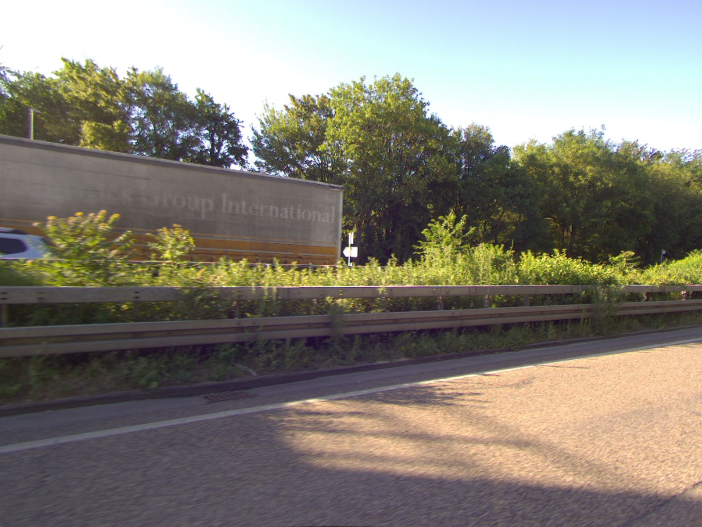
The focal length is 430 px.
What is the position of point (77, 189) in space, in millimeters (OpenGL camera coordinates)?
(-7324, 1883, -11285)

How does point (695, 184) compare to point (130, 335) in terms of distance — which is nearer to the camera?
point (130, 335)

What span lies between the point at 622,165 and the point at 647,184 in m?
8.83

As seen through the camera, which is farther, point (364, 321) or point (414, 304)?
point (414, 304)

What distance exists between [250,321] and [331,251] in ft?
32.5

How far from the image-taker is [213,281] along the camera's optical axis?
250 inches

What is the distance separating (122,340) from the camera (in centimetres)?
505

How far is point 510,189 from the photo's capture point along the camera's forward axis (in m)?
37.7

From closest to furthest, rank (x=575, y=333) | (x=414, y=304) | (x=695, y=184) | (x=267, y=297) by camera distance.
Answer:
1. (x=267, y=297)
2. (x=414, y=304)
3. (x=575, y=333)
4. (x=695, y=184)

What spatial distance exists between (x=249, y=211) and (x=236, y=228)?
0.71 meters

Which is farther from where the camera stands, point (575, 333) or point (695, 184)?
point (695, 184)

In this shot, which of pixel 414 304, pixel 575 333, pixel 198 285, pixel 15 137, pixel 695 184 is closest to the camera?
pixel 198 285

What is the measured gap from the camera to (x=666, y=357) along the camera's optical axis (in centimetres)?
786

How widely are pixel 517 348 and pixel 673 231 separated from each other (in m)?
56.3

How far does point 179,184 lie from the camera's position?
41.8 feet

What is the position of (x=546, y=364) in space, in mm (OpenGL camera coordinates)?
(3161, -1583, -7141)

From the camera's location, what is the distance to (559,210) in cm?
4270

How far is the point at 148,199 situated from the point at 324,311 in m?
8.03

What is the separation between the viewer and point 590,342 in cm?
934

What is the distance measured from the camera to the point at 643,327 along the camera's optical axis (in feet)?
37.7

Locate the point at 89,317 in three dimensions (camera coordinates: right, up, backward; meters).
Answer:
(-3.26, -0.64, -5.24)

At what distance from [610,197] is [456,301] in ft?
138

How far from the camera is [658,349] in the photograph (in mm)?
8695
